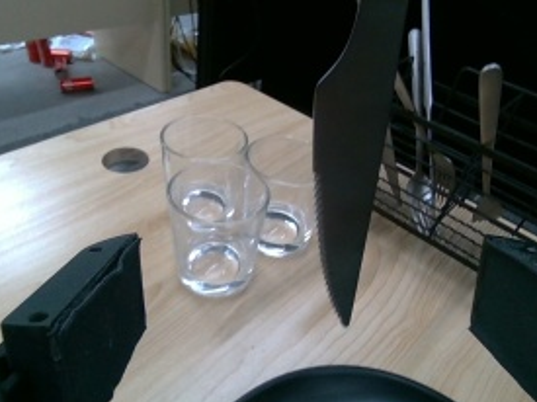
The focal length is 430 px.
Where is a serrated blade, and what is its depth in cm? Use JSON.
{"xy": [350, 147], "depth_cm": 12.7}
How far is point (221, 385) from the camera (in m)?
0.29
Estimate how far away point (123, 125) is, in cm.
51.0
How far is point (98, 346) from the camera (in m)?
0.08
